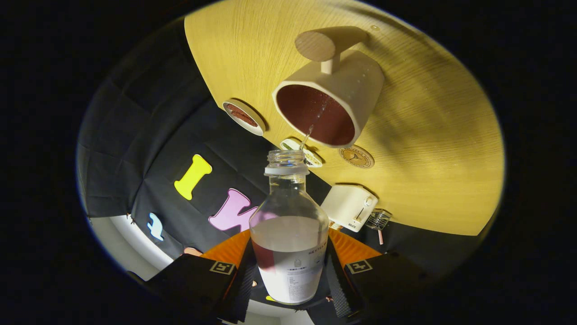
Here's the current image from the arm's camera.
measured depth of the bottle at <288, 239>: 8.9 centimeters
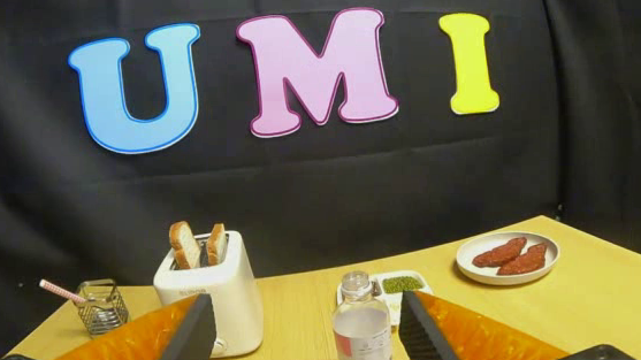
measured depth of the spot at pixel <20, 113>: 63.6 centimeters
